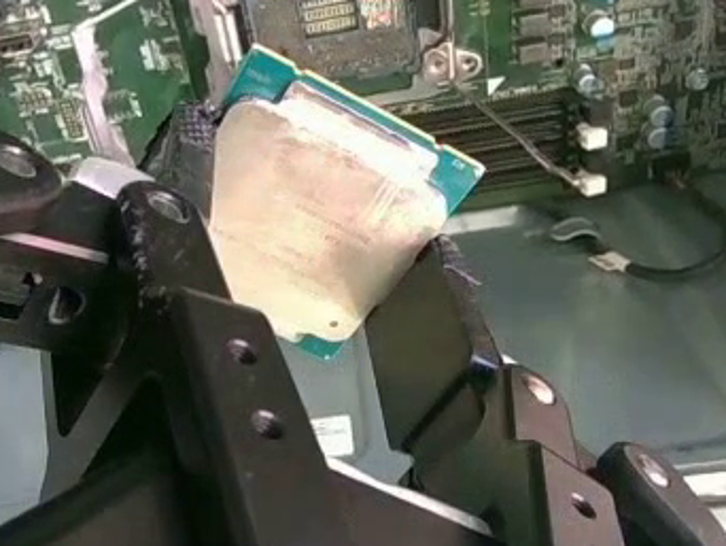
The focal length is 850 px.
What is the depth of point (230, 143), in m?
0.140
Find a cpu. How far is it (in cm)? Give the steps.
Position in the image: (325, 196)
Edge pixels: (213, 155), (407, 264)
Size in pixels = √((407 - 213)² + (264 - 155)²) = 223 px
Physical size ≈ 4.0 cm
Depth = focal length · physical size / size in pixels = 850 · 4.0 / 223 = 15.2 cm
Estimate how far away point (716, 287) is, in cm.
28.1
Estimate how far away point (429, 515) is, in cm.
8.7
